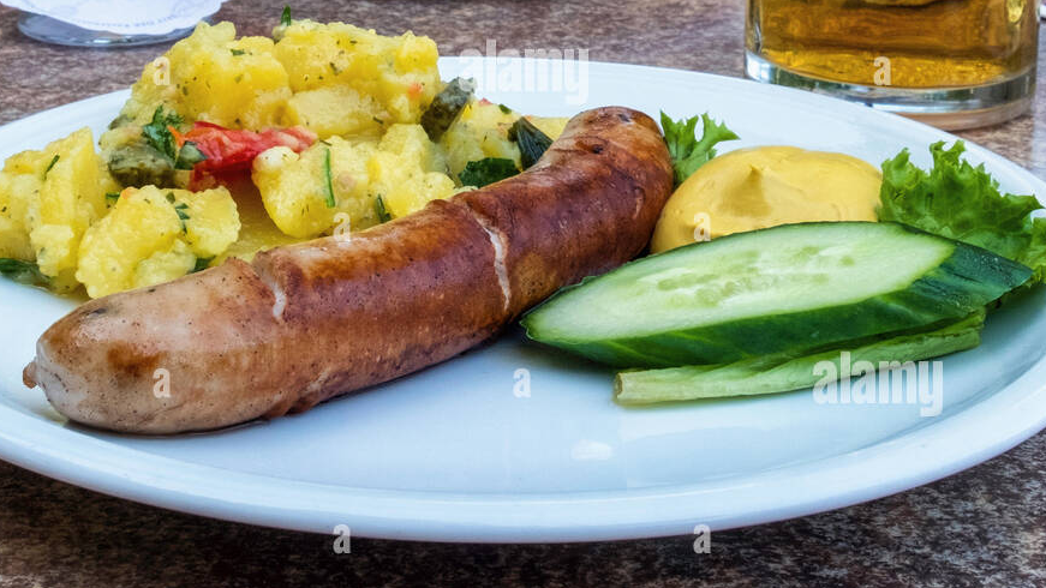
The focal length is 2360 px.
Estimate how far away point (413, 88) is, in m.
0.642
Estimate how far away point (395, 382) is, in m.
0.540
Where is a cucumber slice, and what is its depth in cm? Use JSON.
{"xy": [772, 293], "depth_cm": 53.4}
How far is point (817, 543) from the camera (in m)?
0.516
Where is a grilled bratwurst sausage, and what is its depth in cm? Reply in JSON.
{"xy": [362, 295], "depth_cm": 51.7}
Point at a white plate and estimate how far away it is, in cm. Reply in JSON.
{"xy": [472, 405], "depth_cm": 53.3}
